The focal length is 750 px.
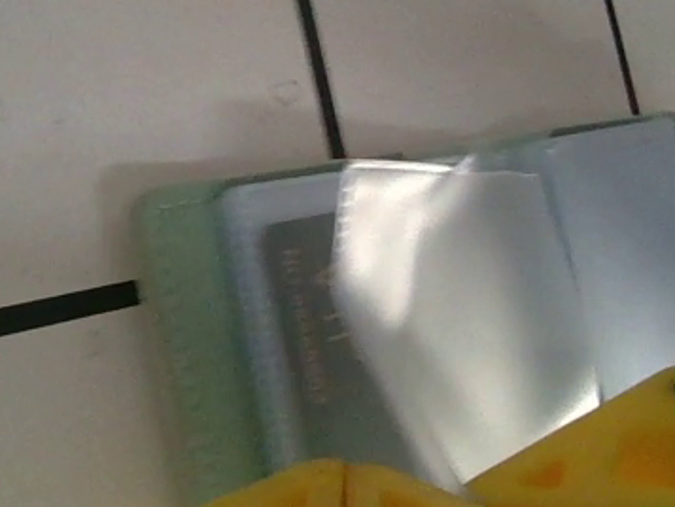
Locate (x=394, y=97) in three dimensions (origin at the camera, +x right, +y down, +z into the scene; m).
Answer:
(0.011, -0.032, 0.151)

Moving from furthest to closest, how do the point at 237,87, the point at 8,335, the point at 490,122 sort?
the point at 490,122, the point at 237,87, the point at 8,335

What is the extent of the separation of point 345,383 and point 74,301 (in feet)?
0.14

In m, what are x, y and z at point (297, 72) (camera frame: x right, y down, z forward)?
(-0.007, -0.034, 0.139)

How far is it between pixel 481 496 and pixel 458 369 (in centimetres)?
3.7

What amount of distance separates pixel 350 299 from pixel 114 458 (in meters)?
0.04

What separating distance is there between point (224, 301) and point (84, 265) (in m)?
0.02

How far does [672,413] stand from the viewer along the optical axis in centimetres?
9.8

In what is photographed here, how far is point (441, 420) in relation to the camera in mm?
132

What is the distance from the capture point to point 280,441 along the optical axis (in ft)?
0.38

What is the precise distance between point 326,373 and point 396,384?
1.4 cm

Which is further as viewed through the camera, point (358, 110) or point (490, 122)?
point (490, 122)

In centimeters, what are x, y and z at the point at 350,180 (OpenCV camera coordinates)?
(0.2, -1.3, 12.8)

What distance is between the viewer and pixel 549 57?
0.593 ft

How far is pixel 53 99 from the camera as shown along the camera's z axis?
113mm

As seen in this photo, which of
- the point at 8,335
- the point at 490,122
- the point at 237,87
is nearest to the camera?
the point at 8,335

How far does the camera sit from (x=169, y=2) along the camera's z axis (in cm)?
12.5

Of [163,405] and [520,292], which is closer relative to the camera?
[163,405]

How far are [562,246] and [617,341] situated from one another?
0.082ft

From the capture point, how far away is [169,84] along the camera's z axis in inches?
4.87

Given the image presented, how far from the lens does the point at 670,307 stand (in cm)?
17.5

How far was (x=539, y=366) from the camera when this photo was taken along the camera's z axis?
0.485 feet
